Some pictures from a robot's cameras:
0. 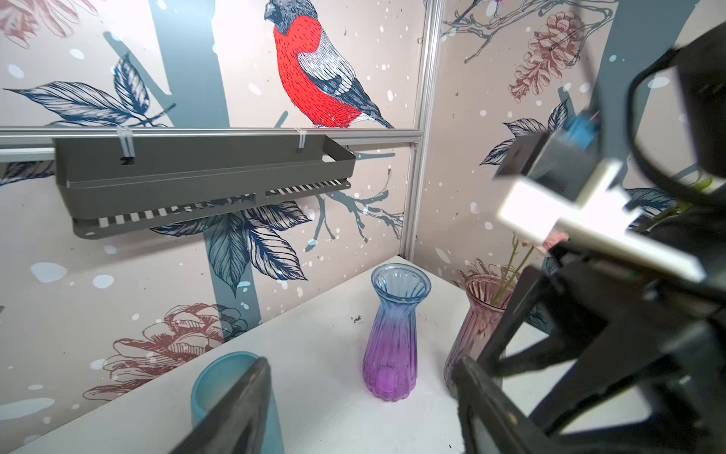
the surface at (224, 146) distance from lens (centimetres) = 43.9
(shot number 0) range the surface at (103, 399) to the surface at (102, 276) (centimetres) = 22.0
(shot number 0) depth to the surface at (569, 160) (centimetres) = 11.5
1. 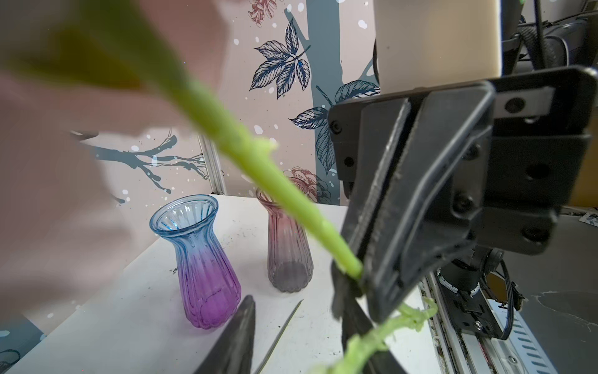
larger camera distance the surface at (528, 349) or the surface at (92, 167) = surface at (92, 167)
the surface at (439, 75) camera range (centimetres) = 9.5
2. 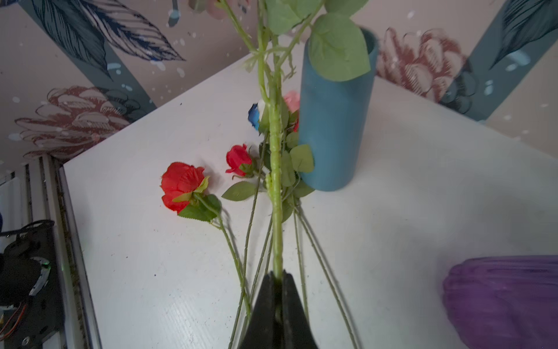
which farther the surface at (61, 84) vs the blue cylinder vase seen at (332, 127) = surface at (61, 84)
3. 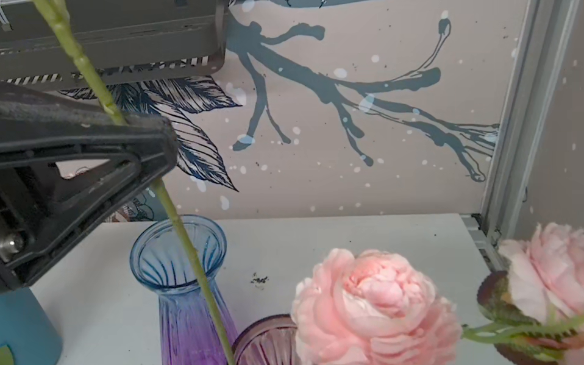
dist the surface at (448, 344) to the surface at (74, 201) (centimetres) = 17.8
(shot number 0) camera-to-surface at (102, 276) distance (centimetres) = 41.6
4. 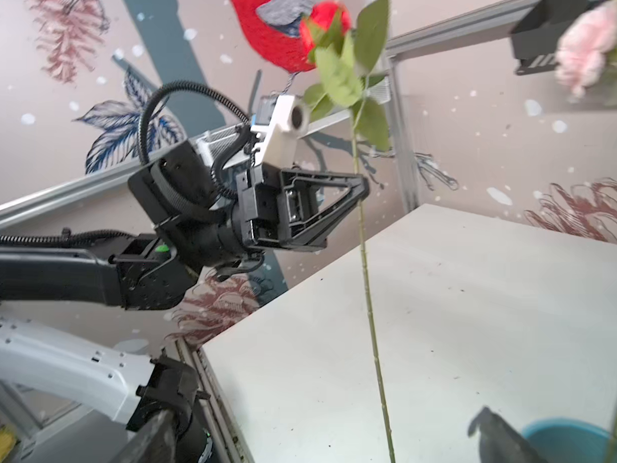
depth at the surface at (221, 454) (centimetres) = 49.5
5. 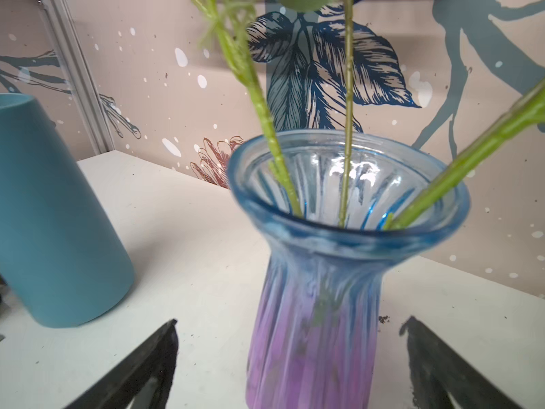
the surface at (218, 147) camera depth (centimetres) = 52.7
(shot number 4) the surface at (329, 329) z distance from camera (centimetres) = 65.9
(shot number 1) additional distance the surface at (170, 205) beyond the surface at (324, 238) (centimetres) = 31.0
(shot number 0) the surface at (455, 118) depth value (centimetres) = 76.1
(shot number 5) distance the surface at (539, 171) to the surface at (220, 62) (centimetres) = 51.1
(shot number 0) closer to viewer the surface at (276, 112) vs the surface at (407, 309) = surface at (407, 309)
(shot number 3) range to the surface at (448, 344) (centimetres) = 21.5
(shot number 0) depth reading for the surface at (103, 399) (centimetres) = 45.5
